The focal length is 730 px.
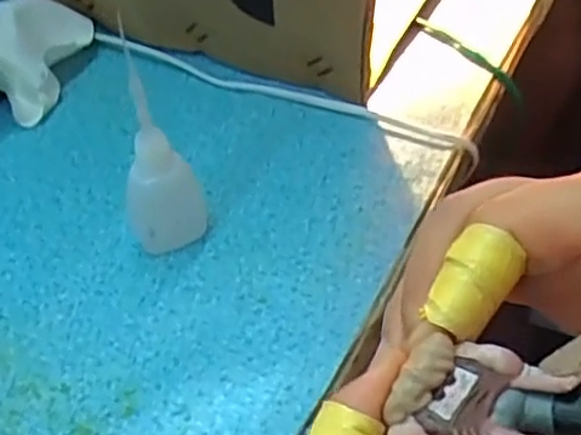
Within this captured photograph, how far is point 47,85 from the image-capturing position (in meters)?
0.427

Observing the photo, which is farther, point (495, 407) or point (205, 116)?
point (205, 116)

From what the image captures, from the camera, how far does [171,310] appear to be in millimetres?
333

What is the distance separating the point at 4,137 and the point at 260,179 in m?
0.151

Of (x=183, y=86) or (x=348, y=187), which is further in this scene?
(x=183, y=86)

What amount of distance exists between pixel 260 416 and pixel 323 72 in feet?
0.665

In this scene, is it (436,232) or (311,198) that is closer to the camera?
(436,232)

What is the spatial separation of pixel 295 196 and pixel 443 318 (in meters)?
0.211

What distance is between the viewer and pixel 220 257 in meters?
0.352

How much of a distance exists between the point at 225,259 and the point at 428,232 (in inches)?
6.89

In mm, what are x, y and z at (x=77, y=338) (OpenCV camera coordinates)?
(-93, 53, 326)

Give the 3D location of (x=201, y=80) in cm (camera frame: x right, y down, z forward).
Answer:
(-5.4, -8.3, 44.2)

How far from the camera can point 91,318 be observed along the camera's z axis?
1.093 feet

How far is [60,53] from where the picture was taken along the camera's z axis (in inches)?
16.91

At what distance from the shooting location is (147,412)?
0.299 metres

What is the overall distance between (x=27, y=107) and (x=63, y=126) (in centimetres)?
2.4

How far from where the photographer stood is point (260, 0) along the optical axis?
394 millimetres

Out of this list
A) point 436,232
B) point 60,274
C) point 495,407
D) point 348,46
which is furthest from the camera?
point 348,46

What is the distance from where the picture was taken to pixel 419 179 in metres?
0.380

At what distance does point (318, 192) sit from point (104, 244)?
4.31 inches

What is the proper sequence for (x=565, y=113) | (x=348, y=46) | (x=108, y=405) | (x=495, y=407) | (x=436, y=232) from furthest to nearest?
(x=565, y=113) → (x=348, y=46) → (x=108, y=405) → (x=436, y=232) → (x=495, y=407)

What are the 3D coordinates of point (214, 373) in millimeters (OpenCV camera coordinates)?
(-32, 65, 309)

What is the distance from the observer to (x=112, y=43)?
0.461 metres
